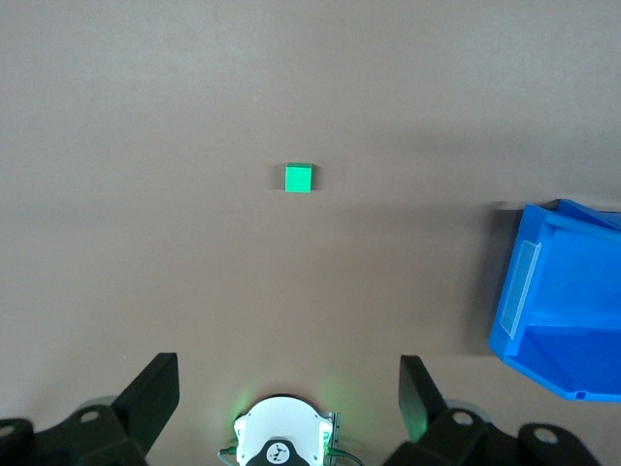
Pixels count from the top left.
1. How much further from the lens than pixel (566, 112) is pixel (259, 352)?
5.9in.
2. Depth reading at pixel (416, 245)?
22.7in.
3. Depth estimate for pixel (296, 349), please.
25.6in.
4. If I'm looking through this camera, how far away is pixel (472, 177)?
21.2in.
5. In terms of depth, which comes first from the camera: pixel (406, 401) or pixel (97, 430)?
Pixel (97, 430).
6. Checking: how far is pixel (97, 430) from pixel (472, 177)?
21.3in.
